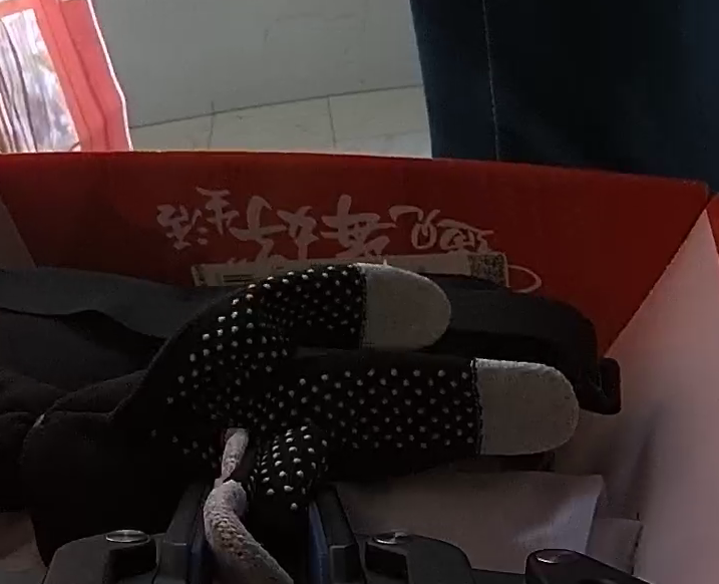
> For this image, determine the depth of point (439, 135).
about 0.344 m
> camera to point (540, 256) distance pls
about 0.261 m
> Work out how far point (645, 457) is from the camera's viewpoint.
about 0.208 m
> Can you tell me which is farther away, point (402, 250) or the glove near (316, 391)?
point (402, 250)
